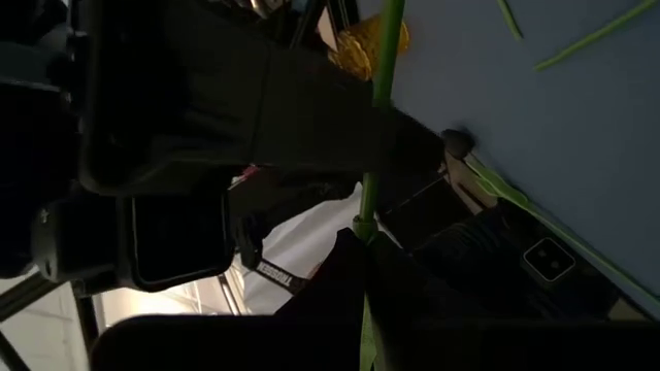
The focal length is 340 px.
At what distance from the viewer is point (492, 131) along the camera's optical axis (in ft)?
1.345

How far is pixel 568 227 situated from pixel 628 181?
117 mm

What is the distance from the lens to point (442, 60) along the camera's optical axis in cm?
41.1

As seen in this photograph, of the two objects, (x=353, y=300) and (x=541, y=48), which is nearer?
(x=353, y=300)

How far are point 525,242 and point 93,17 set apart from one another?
1.714 ft

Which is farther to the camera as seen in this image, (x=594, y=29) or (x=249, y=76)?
(x=594, y=29)

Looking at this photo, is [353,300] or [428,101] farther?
[428,101]

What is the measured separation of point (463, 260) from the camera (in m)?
0.522

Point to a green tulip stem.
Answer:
(385,78)

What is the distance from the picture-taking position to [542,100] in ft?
1.029

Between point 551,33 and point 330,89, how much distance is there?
0.276m

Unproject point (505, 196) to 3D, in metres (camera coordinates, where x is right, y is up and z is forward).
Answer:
(0.229, -0.013, 0.440)

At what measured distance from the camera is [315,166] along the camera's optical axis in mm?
82

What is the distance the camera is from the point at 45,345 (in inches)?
66.00

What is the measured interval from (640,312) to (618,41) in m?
0.313

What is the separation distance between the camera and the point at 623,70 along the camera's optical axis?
236mm

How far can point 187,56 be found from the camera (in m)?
0.085

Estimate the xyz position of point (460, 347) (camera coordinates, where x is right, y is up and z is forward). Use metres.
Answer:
(0.016, -0.020, 0.042)
